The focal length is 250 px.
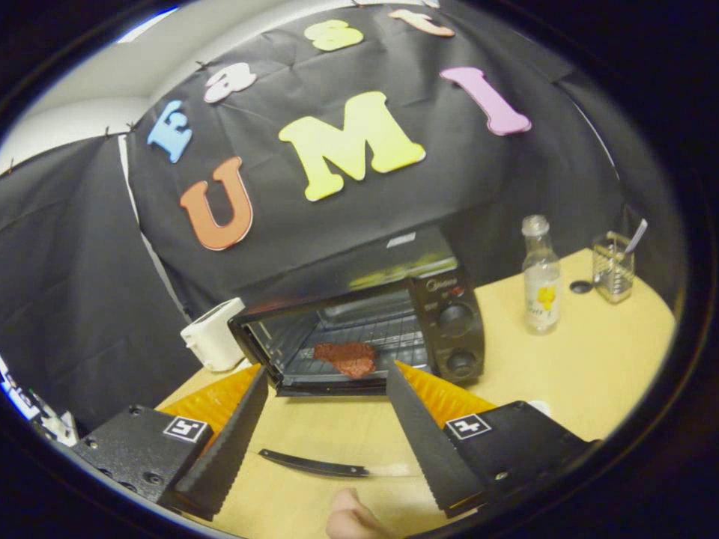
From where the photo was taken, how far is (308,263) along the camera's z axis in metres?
0.69

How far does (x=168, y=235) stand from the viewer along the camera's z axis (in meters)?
0.75

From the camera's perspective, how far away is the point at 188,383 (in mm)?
527

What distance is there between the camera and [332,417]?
0.31 m

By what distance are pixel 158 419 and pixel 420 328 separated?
261 millimetres

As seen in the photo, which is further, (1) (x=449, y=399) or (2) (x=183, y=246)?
(2) (x=183, y=246)

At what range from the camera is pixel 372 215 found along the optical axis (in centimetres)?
64.1

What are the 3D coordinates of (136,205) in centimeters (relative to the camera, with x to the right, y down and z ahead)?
(-100.4, -35.5, 71.3)

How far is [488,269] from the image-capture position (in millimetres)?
634

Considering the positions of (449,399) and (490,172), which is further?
(490,172)

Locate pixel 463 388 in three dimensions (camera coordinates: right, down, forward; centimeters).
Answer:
(15.6, 18.6, 28.1)

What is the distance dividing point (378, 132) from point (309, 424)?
770mm

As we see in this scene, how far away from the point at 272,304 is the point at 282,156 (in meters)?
0.54

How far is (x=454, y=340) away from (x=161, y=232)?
1.08 metres

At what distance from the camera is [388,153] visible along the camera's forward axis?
1.929ft

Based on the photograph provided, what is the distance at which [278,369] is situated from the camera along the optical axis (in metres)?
0.37
